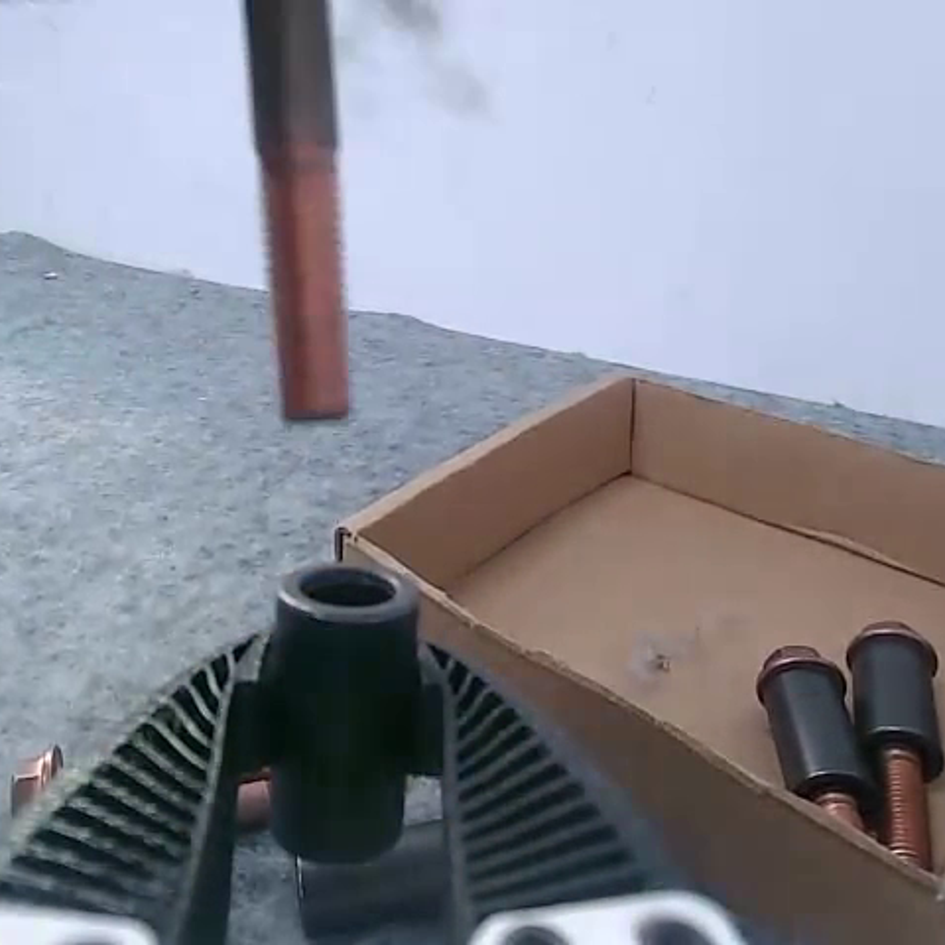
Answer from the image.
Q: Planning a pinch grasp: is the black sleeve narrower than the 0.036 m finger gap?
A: Yes.
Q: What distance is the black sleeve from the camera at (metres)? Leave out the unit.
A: 0.109
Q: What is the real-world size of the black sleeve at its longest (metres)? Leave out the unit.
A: 0.038
